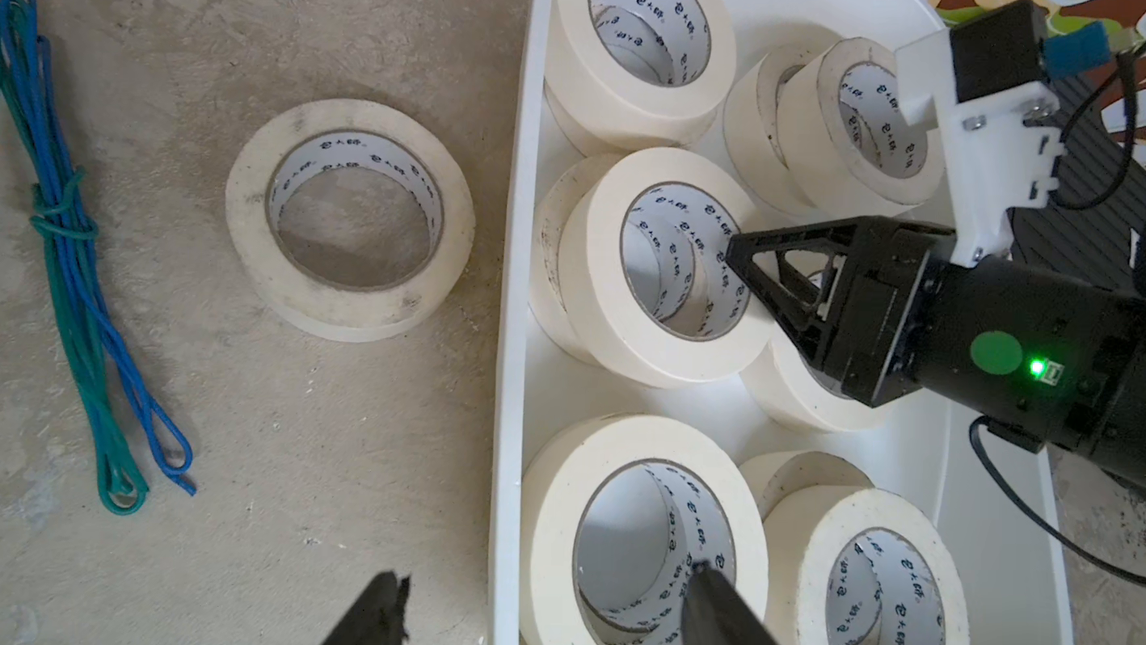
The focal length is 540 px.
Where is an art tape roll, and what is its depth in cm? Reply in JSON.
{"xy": [331, 134], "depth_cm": 26.9}
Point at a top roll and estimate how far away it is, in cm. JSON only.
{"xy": [644, 53], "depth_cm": 37.7}
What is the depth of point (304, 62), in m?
0.310
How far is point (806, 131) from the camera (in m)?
0.354
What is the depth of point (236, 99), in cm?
29.2
